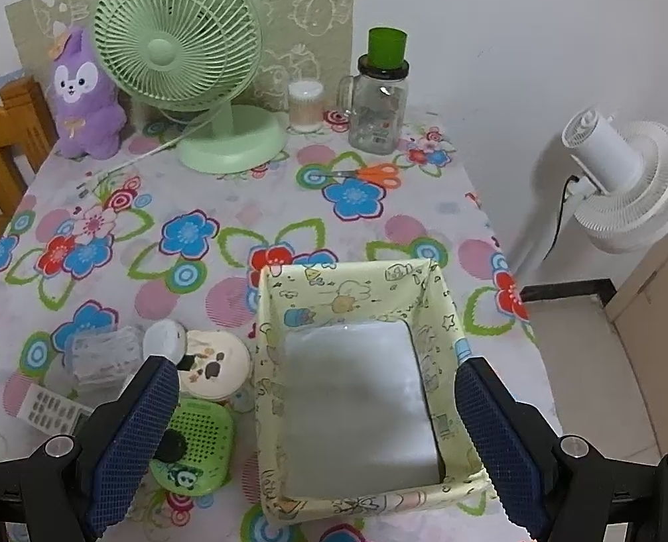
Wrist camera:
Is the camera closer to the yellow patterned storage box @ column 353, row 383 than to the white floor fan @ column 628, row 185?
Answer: yes
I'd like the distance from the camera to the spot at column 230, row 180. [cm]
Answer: 55 centimeters
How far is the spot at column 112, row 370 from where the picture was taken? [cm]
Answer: 36 centimeters
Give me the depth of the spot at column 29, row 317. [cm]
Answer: 39 centimeters
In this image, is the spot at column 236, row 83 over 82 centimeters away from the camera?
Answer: no
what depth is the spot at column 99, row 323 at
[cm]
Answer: 40 centimeters
